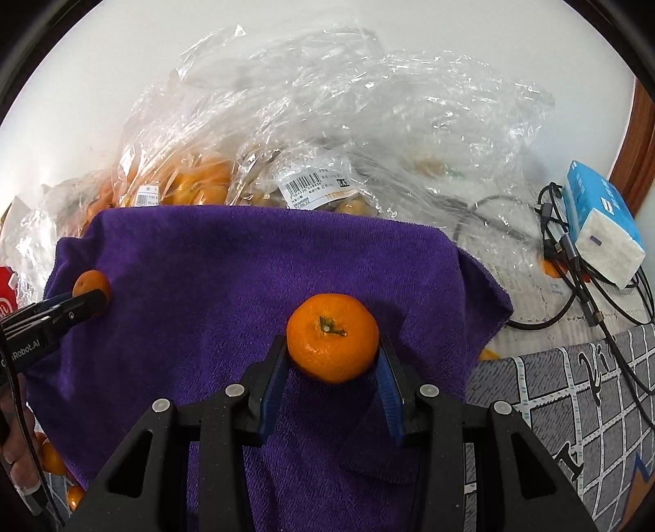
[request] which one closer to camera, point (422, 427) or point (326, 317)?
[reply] point (422, 427)
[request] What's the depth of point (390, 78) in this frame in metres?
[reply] 0.140 m
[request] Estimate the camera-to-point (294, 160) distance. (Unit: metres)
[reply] 0.166 m
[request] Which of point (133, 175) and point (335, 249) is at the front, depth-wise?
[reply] point (335, 249)
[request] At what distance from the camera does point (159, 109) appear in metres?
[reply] 0.169 m
